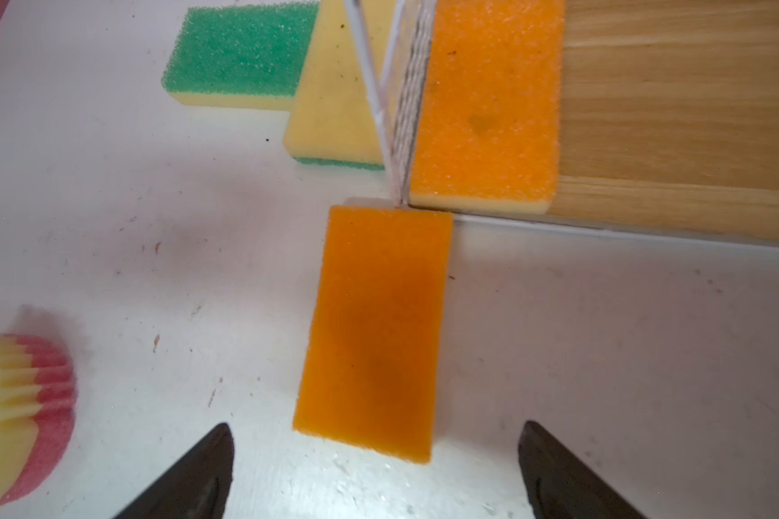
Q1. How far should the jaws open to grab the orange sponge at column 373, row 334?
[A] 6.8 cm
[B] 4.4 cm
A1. [A]

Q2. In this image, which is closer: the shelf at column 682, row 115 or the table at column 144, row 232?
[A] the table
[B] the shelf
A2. [B]

